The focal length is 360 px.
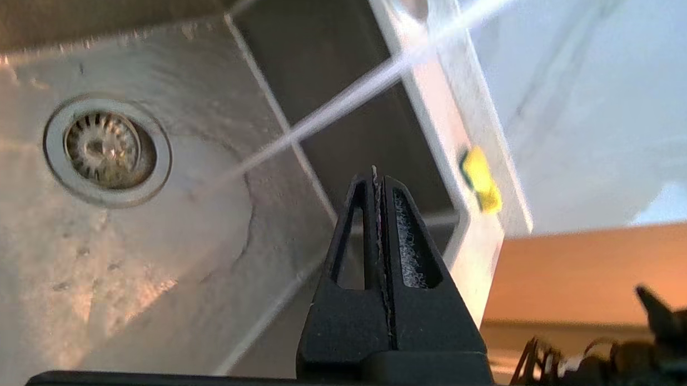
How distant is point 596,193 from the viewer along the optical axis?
0.52 m

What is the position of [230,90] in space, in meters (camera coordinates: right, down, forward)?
(-0.153, -0.140, 0.493)

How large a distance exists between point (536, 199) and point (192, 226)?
0.50 m

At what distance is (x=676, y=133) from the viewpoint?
17.32 inches

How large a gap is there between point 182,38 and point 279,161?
202 mm

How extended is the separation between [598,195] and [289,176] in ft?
1.47

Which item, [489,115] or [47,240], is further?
[489,115]

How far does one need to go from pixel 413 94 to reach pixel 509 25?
0.16m

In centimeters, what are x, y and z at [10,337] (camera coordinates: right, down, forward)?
(-25.1, 10.9, 26.7)

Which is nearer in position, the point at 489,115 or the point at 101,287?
the point at 101,287

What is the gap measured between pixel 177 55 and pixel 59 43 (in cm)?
12.2

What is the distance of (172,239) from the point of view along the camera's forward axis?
38.9 cm

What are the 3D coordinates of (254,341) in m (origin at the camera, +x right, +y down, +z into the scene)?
(-0.107, 0.180, 0.433)

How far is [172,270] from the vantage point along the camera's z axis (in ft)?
1.25

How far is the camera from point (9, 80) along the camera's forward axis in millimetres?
321

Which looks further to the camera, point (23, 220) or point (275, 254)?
point (275, 254)

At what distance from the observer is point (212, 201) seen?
0.44m

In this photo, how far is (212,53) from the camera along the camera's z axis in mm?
483

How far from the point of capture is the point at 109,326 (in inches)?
12.63

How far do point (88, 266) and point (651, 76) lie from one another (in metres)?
0.63

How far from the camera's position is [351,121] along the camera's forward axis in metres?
0.50
